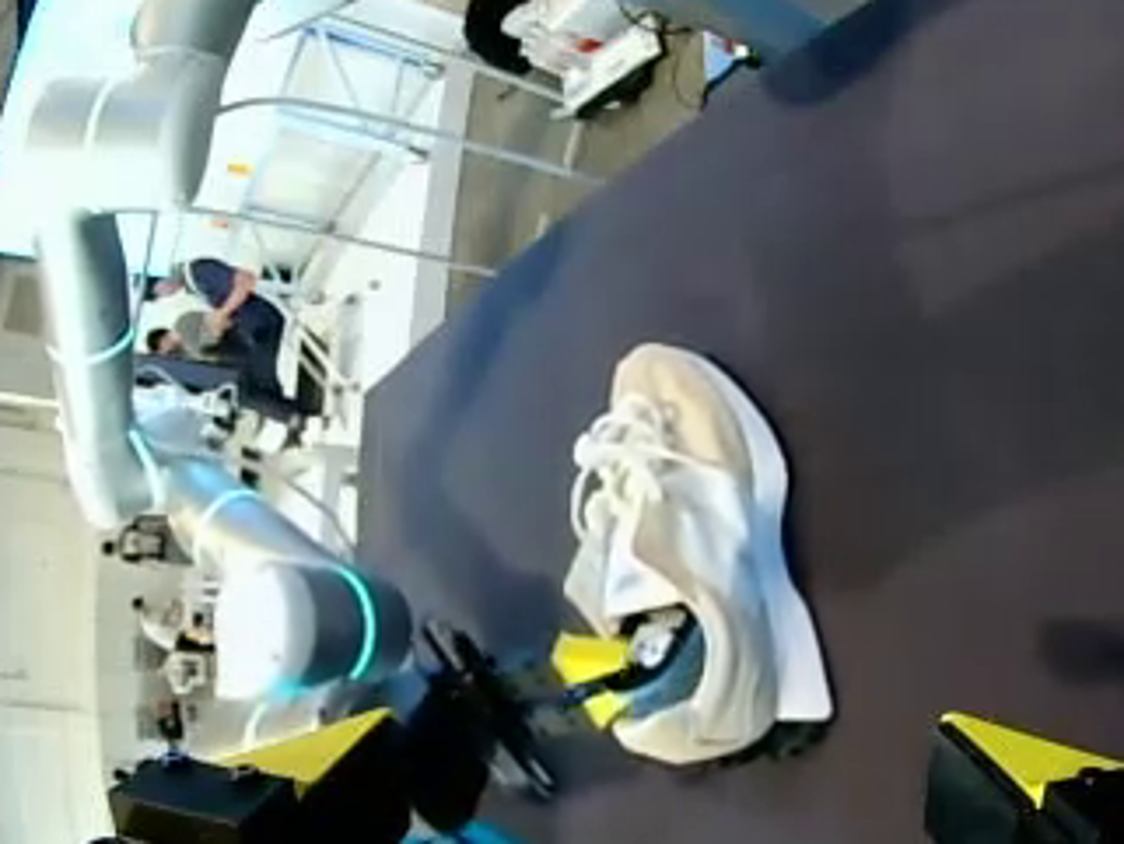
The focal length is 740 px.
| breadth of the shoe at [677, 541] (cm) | 13.2 |
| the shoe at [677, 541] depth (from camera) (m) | 0.416 |
